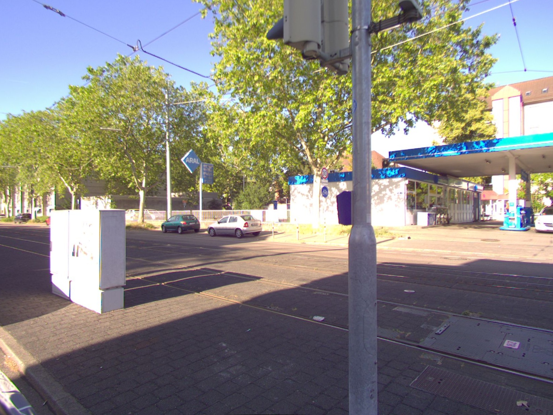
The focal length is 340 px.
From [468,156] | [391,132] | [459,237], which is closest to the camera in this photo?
[459,237]

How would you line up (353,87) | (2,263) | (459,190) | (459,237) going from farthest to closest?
1. (459,190)
2. (459,237)
3. (2,263)
4. (353,87)

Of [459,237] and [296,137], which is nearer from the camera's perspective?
[459,237]

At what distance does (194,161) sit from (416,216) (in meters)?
18.9

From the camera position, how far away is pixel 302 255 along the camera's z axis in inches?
419

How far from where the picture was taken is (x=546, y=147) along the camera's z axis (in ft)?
62.8

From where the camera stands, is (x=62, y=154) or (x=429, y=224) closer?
(x=429, y=224)

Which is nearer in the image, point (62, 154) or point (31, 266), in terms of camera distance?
point (31, 266)

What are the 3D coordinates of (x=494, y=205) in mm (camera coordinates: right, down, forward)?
(30575, -260, 49051)

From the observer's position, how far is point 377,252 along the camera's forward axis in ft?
42.0

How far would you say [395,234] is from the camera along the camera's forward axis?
19.0m

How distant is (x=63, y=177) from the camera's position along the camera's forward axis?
139ft

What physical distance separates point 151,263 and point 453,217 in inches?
1189

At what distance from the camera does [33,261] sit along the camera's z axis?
385 inches

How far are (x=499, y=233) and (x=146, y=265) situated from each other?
1838cm

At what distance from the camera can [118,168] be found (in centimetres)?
3183

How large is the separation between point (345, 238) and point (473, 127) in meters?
40.8

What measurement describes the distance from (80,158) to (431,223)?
1301 inches

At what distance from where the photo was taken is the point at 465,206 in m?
35.9

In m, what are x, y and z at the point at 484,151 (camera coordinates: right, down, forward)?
(11.80, -3.09, 19.79)

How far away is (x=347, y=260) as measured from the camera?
9625 millimetres

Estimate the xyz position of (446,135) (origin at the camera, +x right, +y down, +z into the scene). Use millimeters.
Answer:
(24895, -10313, 51161)

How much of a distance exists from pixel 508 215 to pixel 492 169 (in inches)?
711
